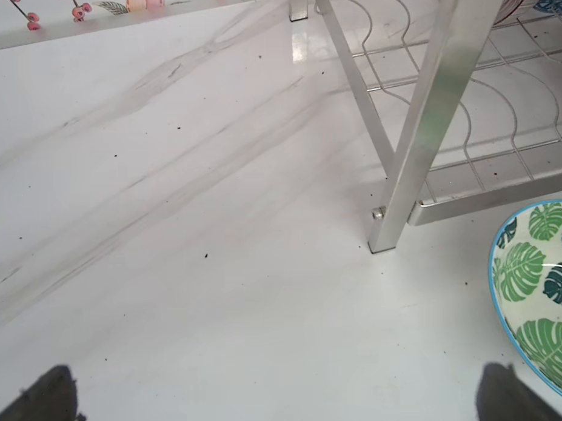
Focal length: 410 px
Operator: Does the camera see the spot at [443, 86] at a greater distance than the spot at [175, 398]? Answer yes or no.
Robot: No
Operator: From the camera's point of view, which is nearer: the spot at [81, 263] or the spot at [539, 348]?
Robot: spot at [539, 348]
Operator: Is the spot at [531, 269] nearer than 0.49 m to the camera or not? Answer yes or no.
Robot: Yes
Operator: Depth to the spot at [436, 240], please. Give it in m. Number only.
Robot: 0.330
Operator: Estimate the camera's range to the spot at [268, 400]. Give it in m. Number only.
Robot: 0.292
